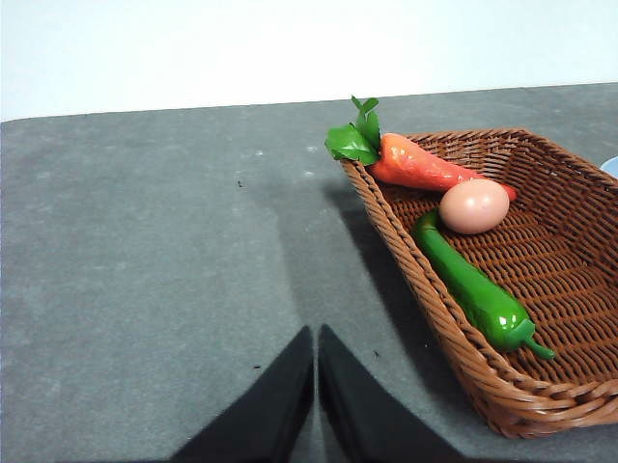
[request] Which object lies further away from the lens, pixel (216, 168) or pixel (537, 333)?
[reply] pixel (216, 168)
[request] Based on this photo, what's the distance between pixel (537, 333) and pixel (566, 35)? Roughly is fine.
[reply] 68 cm
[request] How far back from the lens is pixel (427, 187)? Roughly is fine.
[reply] 39 cm
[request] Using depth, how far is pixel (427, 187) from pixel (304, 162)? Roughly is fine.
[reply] 19 cm
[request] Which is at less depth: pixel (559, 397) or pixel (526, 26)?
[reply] pixel (559, 397)
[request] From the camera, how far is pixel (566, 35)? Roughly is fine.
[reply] 75 cm
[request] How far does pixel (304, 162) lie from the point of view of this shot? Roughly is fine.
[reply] 54 cm
